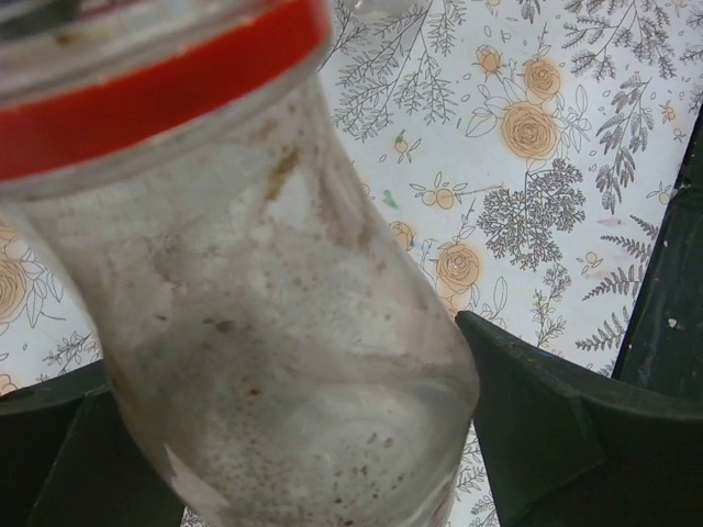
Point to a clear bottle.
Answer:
(265, 309)

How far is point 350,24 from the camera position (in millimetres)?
274

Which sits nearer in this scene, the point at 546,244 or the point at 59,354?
the point at 59,354

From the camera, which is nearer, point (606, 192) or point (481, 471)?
point (481, 471)

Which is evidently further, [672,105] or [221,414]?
[672,105]

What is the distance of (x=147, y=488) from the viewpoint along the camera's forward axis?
10.0 centimetres

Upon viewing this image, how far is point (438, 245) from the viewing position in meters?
0.258

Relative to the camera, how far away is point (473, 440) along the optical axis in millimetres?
241

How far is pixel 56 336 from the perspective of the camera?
21.9 cm

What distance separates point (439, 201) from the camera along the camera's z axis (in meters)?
0.262

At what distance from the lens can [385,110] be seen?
26.7 centimetres

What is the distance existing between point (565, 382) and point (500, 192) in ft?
0.671

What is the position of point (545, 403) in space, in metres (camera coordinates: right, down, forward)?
(0.041, 0.028, 0.087)

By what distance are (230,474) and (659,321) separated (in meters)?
0.301

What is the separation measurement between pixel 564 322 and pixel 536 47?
18.7cm

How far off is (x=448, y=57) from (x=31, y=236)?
0.270 m

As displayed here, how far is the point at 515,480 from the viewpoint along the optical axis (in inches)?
4.12

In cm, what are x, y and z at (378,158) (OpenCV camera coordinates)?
(2.2, -6.6, 26.1)
